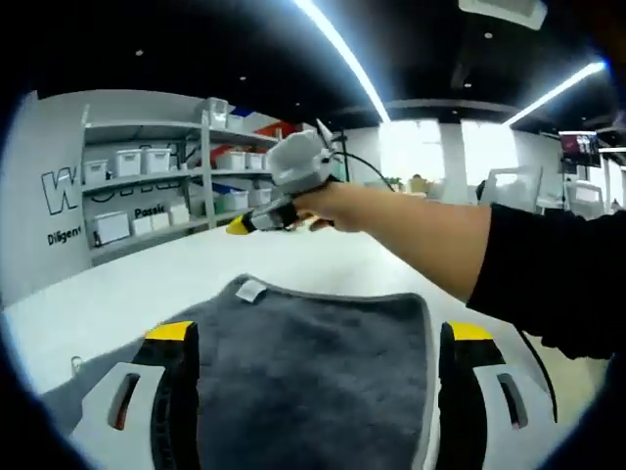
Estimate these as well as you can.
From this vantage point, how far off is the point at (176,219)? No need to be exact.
201 cm
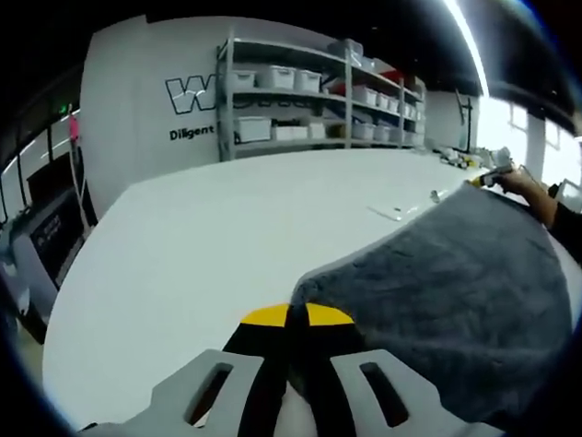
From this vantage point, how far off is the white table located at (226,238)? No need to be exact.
21 cm
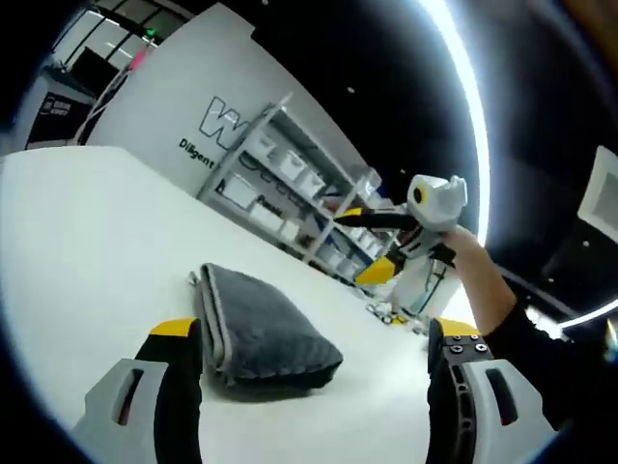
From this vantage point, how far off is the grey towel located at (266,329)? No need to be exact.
19 cm
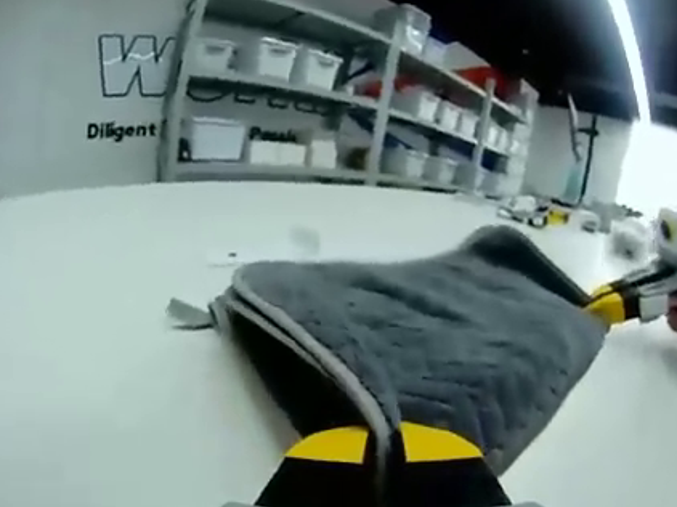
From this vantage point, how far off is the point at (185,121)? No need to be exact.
200 cm
